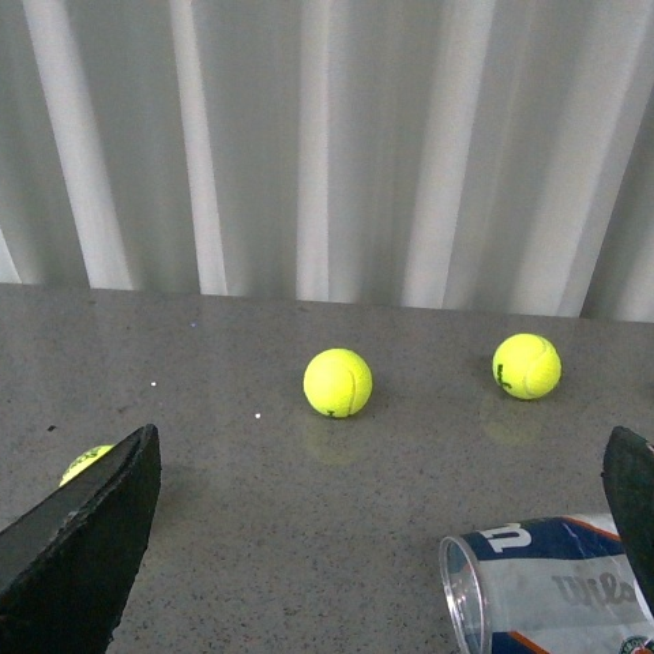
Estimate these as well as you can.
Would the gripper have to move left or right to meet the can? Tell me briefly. Easy: right.
